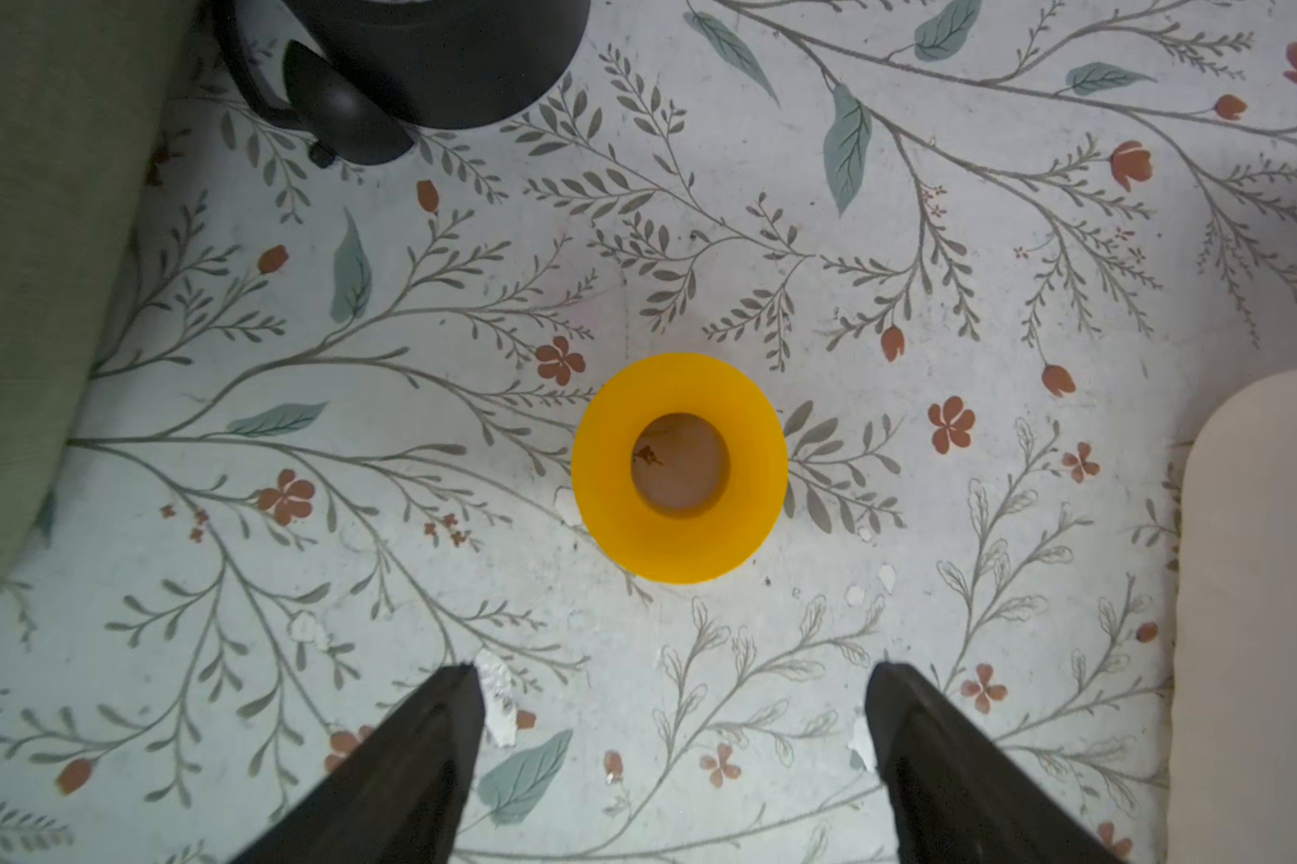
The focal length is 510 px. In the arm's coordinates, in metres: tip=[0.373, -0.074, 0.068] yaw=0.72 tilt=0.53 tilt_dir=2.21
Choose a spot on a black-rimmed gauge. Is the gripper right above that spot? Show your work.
Black-rimmed gauge: pixel (434, 46)
Where the gripper would land: (679, 588)
Gap right in the picture ~ -0.062 m
Gap up in the picture ~ 0.137 m
Picture right, in the arm's axes = (cos(yaw), sin(yaw)) = (cos(0.72), sin(0.72)) = (0.752, 0.659)
Picture up, in the arm's axes = (-sin(yaw), cos(yaw)) = (-0.659, 0.752)
Move = gap right * picture right + gap up * picture up = -0.062 * (0.752, 0.659) + 0.137 * (-0.659, 0.752) = (-0.137, 0.062) m
Target = tip + move = (0.373, -0.074) + (-0.137, 0.062) = (0.236, -0.012) m
Length of the move = sqrt((-0.137)**2 + 0.062**2) = 0.150 m
Lined up (within 0.02 m)? 0.150 >= 0.02, so no
